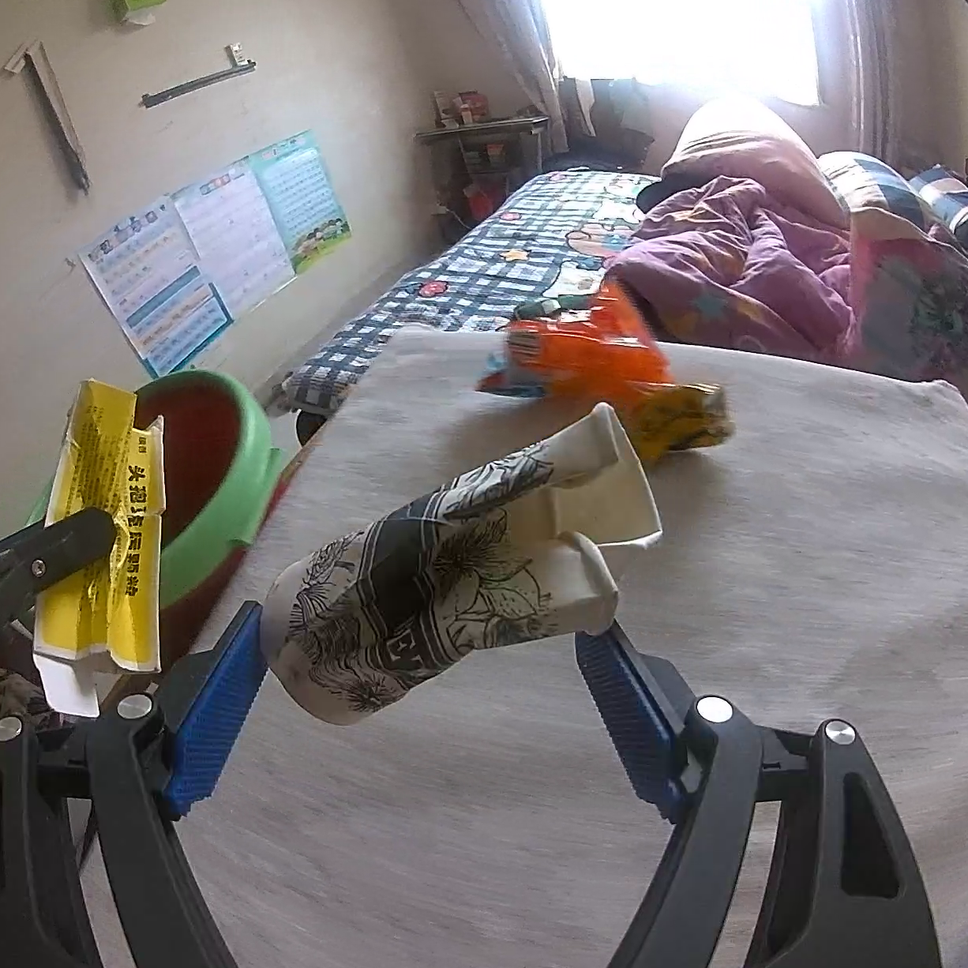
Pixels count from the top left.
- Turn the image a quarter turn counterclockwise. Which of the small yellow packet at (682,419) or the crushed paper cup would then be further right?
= the crushed paper cup
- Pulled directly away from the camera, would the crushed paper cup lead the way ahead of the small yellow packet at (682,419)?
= no
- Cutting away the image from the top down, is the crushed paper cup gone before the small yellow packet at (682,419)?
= no
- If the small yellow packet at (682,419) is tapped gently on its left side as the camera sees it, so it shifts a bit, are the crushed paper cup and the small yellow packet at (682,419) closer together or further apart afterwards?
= further apart
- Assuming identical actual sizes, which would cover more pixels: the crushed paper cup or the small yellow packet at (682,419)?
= the crushed paper cup
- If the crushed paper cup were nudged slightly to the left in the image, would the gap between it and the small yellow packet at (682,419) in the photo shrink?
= no
